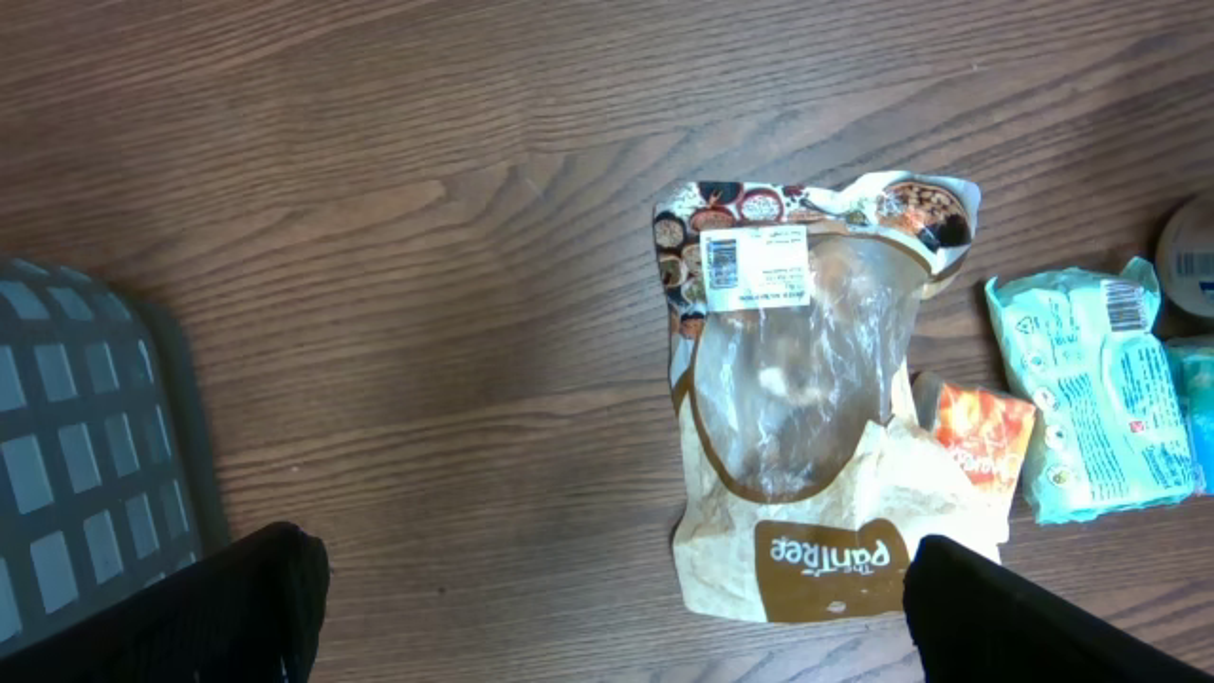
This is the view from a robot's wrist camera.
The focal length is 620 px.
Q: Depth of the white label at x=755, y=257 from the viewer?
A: 28.6 centimetres.
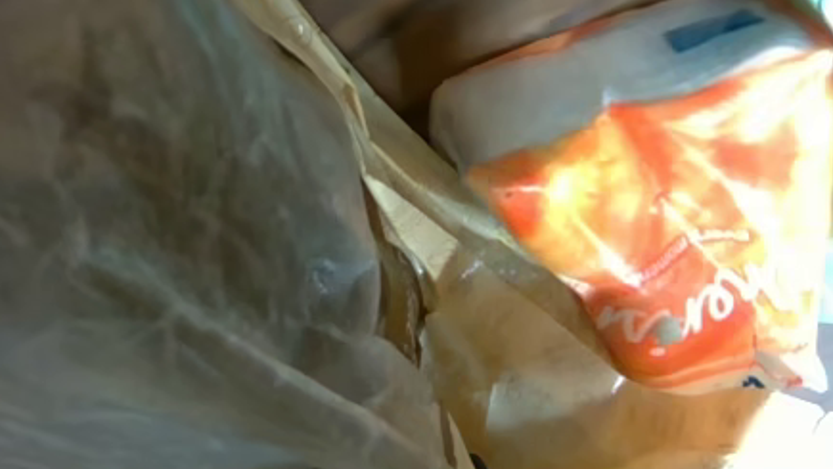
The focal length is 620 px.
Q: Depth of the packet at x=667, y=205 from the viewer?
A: 9.0 centimetres.
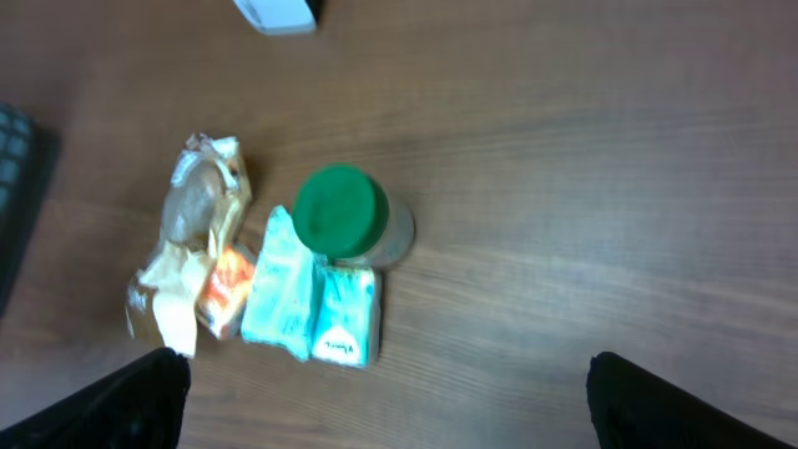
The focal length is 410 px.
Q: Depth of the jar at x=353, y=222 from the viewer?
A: 27.2 centimetres.
